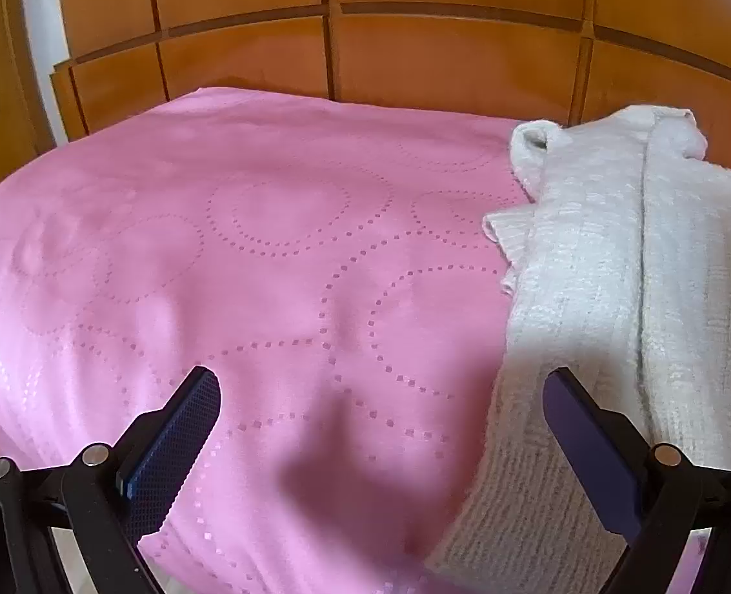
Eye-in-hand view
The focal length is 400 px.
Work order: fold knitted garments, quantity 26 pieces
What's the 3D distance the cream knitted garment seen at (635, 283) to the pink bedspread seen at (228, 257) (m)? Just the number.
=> 0.253
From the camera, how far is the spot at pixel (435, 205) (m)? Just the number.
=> 0.299
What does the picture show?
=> A white knitted item lies on a pink cloth in front of brown panels, with two dark gripper fingers in the foreground.
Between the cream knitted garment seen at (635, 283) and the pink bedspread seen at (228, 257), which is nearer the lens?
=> cream knitted garment
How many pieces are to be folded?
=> 26 pieces
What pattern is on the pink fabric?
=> It has curving swirls made of small dotted squares.
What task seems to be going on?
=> The gripper seems to be handling or folding a knitted garment on a pink-covered surface.
